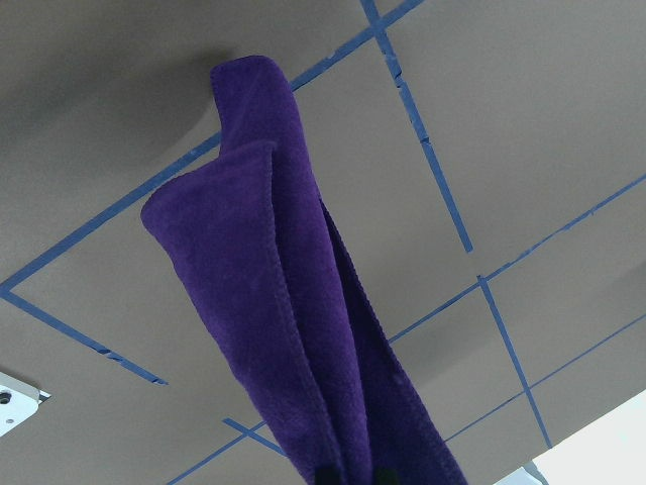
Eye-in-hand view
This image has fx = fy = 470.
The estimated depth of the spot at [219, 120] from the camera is 38.8 centimeters.
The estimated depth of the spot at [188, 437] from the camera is 63.3 centimeters.
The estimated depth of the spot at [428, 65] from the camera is 42.6 centimeters.
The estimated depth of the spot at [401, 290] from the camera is 60.7 centimeters.
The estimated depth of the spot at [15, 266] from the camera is 40.3 centimeters.
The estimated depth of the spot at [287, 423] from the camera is 16.9 centimeters.
